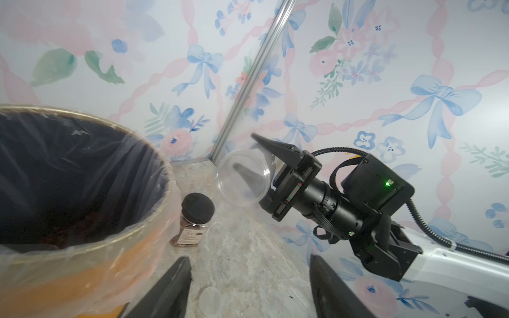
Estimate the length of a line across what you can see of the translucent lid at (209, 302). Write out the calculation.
True size ≈ 5.7 cm
Edge pixels: (197, 302), (222, 302)
Size in pixels = 222 - 197 = 25 px
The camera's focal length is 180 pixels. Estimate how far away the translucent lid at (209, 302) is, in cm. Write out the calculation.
Distance from the camera = focal length × true size / size in pixels = 180 × 5.7 / 25 = 41.0 cm
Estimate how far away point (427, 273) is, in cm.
24.5
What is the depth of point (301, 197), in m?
0.253
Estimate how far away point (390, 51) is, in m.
0.535
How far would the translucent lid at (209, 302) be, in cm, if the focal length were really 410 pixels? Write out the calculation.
Distance from the camera = focal length × true size / size in pixels = 410 × 5.7 / 25 = 93.5 cm
